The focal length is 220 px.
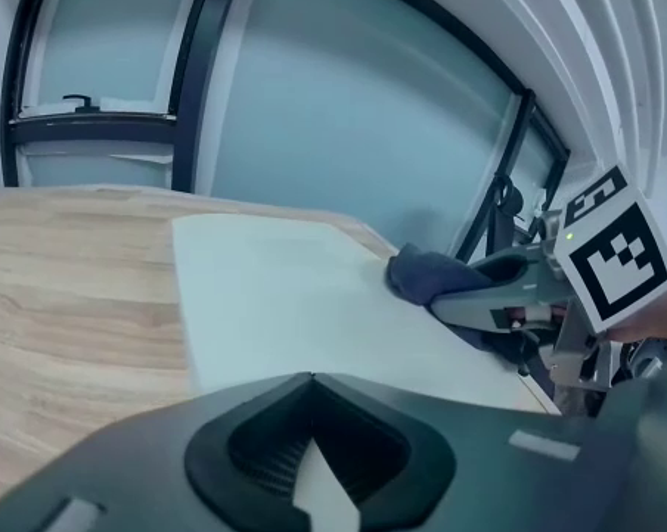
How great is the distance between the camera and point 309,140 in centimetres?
85.9

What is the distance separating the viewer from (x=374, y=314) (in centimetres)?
18.7

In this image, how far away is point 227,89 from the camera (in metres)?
0.65

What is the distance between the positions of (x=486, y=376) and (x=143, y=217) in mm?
534

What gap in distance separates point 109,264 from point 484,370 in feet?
1.36

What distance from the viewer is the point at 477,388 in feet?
0.49

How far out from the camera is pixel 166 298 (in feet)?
0.64

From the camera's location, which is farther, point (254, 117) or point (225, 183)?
point (225, 183)

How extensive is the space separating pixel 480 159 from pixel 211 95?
1.47 m

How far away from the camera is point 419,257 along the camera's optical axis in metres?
0.21

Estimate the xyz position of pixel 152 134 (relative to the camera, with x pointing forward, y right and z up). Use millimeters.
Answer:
(587, -645, 484)

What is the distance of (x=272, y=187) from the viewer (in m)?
0.92

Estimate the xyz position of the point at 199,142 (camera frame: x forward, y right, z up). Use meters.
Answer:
(0.698, -0.502, 0.479)

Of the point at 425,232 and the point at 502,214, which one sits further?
the point at 425,232

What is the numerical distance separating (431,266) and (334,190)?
0.89m

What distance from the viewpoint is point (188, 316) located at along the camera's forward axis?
127mm

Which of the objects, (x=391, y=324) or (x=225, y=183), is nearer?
(x=391, y=324)

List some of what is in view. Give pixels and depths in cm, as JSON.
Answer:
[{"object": "board", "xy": [284, 307], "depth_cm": 15.6}, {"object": "cloth", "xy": [430, 277], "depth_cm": 20.3}]
